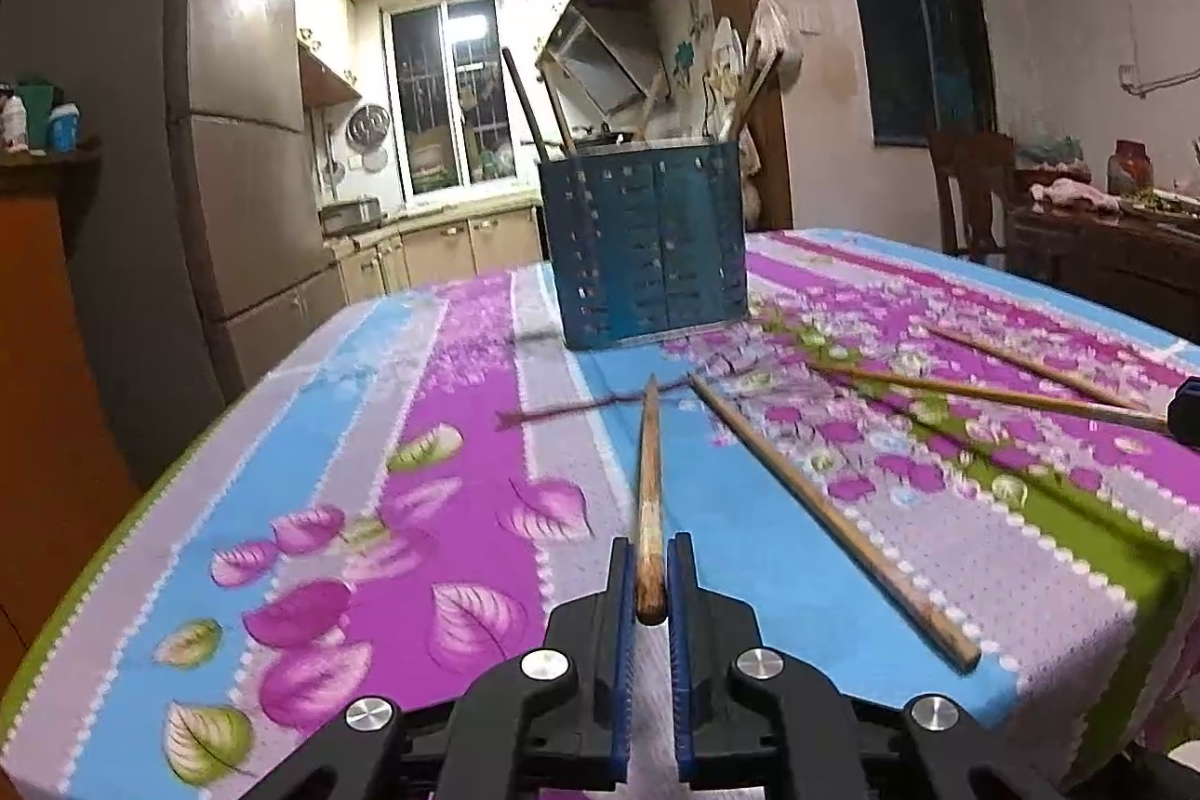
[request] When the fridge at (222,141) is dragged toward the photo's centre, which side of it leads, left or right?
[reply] Right
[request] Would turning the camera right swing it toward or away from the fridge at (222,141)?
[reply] Away from
